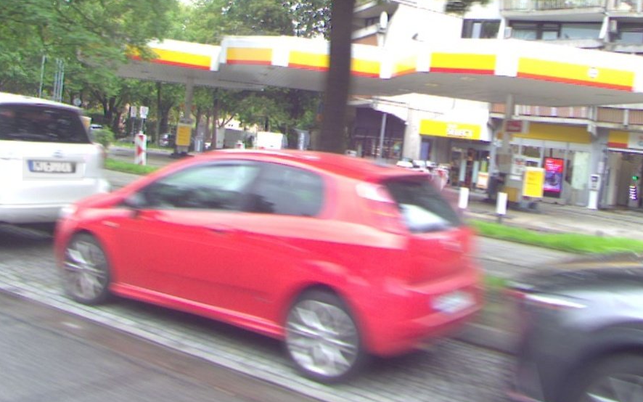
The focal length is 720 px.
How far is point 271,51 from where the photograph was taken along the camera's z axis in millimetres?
26263

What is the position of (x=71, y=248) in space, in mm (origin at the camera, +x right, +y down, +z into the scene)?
(-2180, 395, 6440)

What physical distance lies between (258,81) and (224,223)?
31.1 m

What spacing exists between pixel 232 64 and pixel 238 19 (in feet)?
95.3

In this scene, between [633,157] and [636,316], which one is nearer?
[636,316]

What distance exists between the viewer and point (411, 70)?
23.6 meters

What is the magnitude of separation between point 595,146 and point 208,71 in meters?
20.4

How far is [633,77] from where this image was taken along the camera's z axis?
2168 centimetres

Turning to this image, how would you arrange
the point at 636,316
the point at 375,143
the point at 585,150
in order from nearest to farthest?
the point at 636,316
the point at 585,150
the point at 375,143

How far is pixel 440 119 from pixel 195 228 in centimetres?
3603

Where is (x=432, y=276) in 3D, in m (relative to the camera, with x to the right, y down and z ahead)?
(0.79, 0.50, 5.00)

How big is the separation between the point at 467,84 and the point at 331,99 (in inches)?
751

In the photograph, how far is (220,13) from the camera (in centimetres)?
5194

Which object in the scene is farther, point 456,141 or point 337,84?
point 456,141

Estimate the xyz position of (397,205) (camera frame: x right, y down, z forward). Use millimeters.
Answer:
(526, 31, 4907)

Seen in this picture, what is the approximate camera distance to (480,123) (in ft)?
126

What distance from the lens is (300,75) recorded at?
30.2 m

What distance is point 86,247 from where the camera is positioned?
638 cm

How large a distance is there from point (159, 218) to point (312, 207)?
1.44 metres

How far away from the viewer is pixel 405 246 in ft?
15.7

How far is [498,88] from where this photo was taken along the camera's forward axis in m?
26.5

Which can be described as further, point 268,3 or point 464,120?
point 268,3

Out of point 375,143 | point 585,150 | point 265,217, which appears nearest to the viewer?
point 265,217
